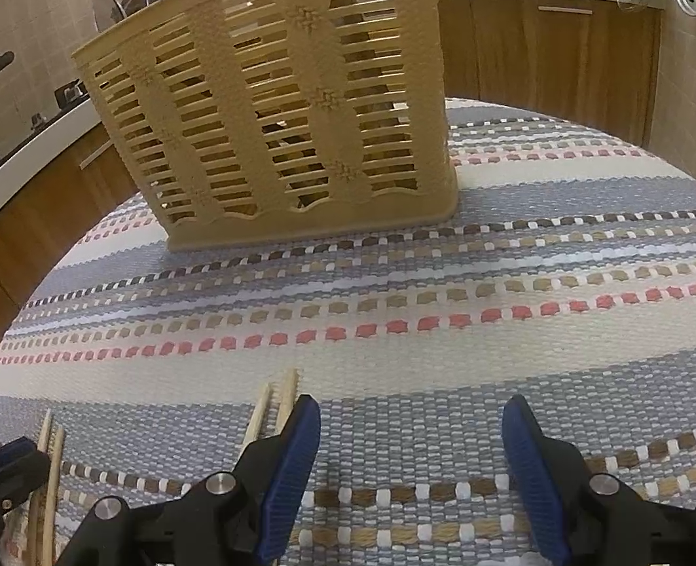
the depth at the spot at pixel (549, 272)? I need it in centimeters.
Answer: about 16.5 centimeters
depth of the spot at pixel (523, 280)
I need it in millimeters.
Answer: about 166 millimeters
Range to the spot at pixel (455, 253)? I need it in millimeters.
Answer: about 188 millimeters
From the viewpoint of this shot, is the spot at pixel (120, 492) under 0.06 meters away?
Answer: no
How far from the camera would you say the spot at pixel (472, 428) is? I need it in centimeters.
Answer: about 12.7 centimeters
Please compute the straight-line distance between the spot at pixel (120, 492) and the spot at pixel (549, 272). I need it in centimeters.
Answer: about 21.7 centimeters
